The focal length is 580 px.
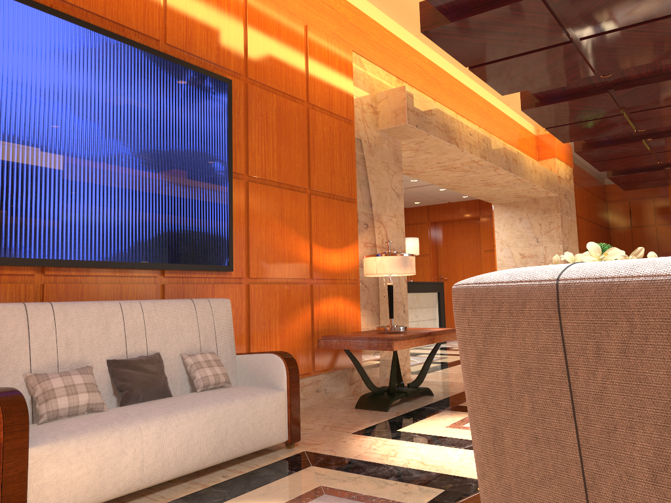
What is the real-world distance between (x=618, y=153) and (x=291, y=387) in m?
8.70

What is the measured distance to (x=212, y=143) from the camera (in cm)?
419

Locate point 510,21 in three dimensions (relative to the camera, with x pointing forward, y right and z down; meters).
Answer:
(5.08, 1.53, -1.81)

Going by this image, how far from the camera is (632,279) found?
0.69 metres

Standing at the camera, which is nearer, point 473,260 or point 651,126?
point 651,126

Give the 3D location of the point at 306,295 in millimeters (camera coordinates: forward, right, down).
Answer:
(5008, -251, 576)

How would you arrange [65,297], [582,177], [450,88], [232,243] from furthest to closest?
[582,177] > [450,88] > [232,243] > [65,297]

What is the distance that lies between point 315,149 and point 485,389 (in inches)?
179

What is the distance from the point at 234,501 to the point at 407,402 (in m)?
2.60

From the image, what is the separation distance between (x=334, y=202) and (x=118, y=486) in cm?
335

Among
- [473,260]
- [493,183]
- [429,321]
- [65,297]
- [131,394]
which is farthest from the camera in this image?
[473,260]

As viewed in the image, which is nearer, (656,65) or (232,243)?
(232,243)

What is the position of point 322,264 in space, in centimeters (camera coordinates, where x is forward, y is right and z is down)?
(524, -12, 33)

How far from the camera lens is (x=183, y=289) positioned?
3.92 meters

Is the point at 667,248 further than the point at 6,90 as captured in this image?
Yes

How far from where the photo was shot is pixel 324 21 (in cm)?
567

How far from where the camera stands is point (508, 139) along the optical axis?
10.1 meters

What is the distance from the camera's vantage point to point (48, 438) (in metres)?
2.41

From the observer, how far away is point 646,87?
6.85 meters

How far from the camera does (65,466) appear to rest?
7.89 ft

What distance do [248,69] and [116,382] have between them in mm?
2685

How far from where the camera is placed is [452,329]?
5.36m

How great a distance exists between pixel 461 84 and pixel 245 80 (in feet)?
15.4
